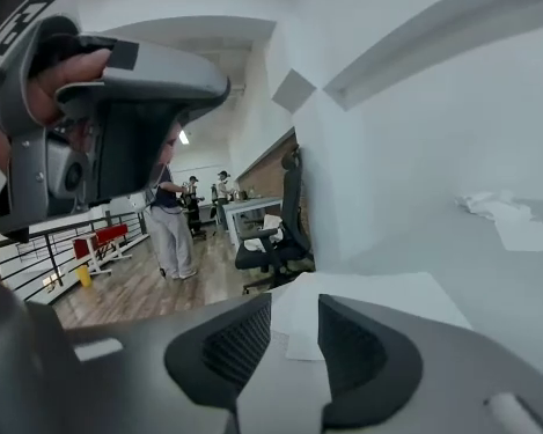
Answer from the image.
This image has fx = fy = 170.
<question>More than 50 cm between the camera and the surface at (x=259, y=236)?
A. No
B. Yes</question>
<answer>B</answer>
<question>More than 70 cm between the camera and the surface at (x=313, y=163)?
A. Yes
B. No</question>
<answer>A</answer>
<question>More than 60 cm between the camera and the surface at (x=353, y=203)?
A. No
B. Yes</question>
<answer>B</answer>
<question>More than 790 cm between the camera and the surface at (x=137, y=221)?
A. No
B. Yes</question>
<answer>A</answer>
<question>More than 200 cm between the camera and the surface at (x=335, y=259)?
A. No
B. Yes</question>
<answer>A</answer>
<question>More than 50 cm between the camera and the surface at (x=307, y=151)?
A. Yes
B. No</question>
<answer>A</answer>
